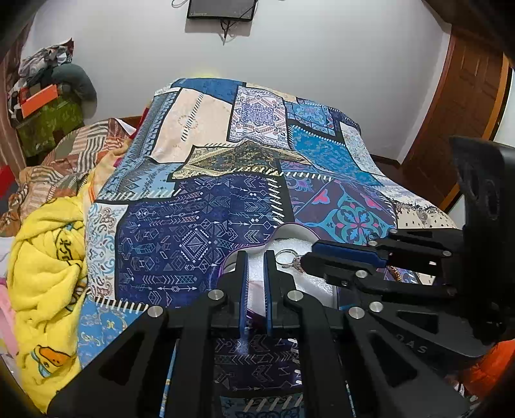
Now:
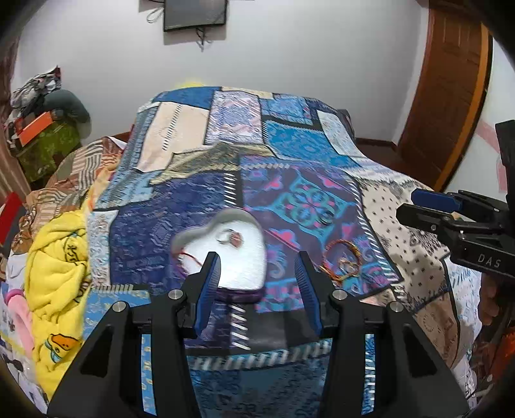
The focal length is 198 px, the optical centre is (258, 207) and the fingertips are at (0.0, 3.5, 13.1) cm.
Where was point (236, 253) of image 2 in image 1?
[303, 279]
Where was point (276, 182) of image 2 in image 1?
[324, 196]
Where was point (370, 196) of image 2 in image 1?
[403, 219]
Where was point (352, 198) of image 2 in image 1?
[391, 221]
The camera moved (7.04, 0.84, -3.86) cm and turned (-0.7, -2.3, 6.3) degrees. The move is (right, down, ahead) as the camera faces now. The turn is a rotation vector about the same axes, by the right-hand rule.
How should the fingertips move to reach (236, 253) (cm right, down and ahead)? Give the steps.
In image 1: (303, 279)
Lens distortion: small
Corrected for the turn = (303, 279) rotated by (0.7, 2.3, -6.3) degrees = (319, 271)
Disparity in x = 319 − 236 = 83 px
Pixels from centre = 319 − 258 = 61 px
Depth = (focal length × move right − pixels from centre × move ahead) / disparity = (198 × 7.04 − 61 × (-3.86)) / 83 = (1393.92 − (-235.46)) / 83 = 1629.38 / 83 = 19.6 cm
Right of the camera ≈ -2.2 cm
Down from the camera ≈ 4.7 cm
Offset = (right, down, depth) − fingertips = (-2.2, 4.7, 19.6) − (0.0, 3.5, 13.1) = (-2.2, 1.2, 6.5) cm
Between the fingers? no
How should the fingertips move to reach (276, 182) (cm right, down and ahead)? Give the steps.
In image 1: (324, 196)
Lens distortion: small
Corrected for the turn = (324, 196) rotated by (0.7, 2.3, -6.3) degrees = (331, 186)
Disparity in x = 331 − 276 = 55 px
Pixels from centre = 331 − 258 = 73 px
Depth = (focal length × move right − pixels from centre × move ahead) / disparity = (198 × 7.04 − 73 × (-3.86)) / 55 = (1393.92 − (-281.78)) / 55 = 1675.7 / 55 = 30.5 cm
Right of the camera = (x − centre x) × depth / focal length = (276 − 258) × 30.5 / 198 = 2.8 cm
Down from the camera = (y − centre y) × depth / focal length = (182 − 207) × 30.5 / 198 = -3.9 cm
Offset = (right, down, depth) − fingertips = (2.8, -3.9, 30.5) − (0.0, 3.5, 13.1) = (2.8, -7.4, 17.4) cm
Between the fingers? no
